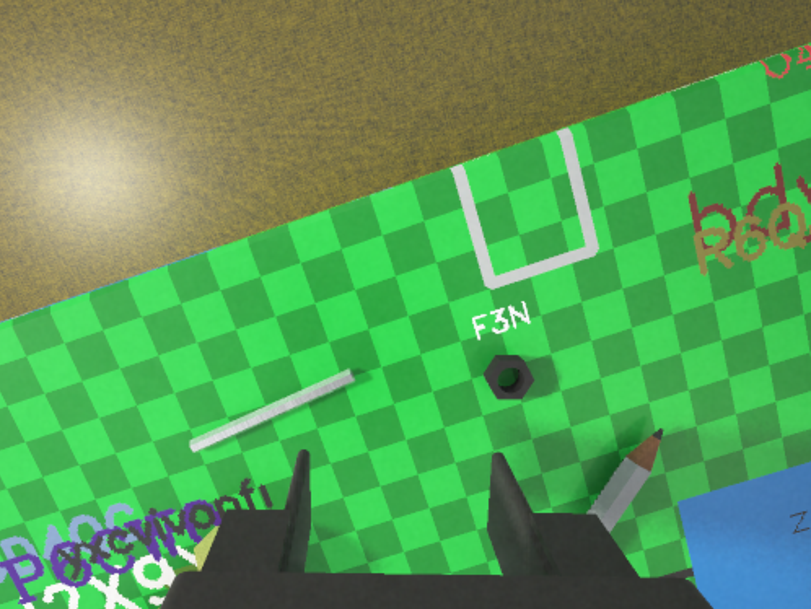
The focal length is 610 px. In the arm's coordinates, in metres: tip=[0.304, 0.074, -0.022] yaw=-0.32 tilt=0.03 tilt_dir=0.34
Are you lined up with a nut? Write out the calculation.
Nut: pixel (517, 386)
Where the gripper would land: (389, 432)
Error right in the image ~ 0.040 m
Error up in the image ~ 0.016 m
Image right, in the arm's axes = (cos(yaw), sin(yaw)) = (cos(-0.32), sin(-0.32)) = (0.949, -0.315)
Image up, in the arm's axes = (-sin(yaw), cos(yaw)) = (0.315, 0.949)
Move = error right * image right + error up * image up = 0.040 * (0.949, -0.315) + 0.016 * (0.315, 0.949) = (0.043, 0.003) m
New position = tip + move = (0.304, 0.074) + (0.043, 0.003) = (0.347, 0.077) m
Length of the move = sqrt(0.043**2 + 0.003**2) = 0.043 m
Lined up (within 0.02 m)? 0.043 >= 0.02, so no
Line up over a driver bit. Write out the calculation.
Driver bit: pixel (272, 411)
Where the gripper would land: (389, 432)
Error right in the image ~ -0.038 m
Error up in the image ~ 0.009 m
Image right, in the arm's axes = (cos(yaw), sin(yaw)) = (cos(-0.32), sin(-0.32)) = (0.949, -0.315)
Image up, in the arm's axes = (-sin(yaw), cos(yaw)) = (0.315, 0.949)
Move = error right * image right + error up * image up = -0.038 * (0.949, -0.315) + 0.009 * (0.315, 0.949) = (-0.033, 0.021) m
New position = tip + move = (0.304, 0.074) + (-0.033, 0.021) = (0.271, 0.095) m
Length of the move = sqrt((-0.033)**2 + 0.021**2) = 0.039 m
Already lined up (within 0.02 m)? 0.039 >= 0.02, so no
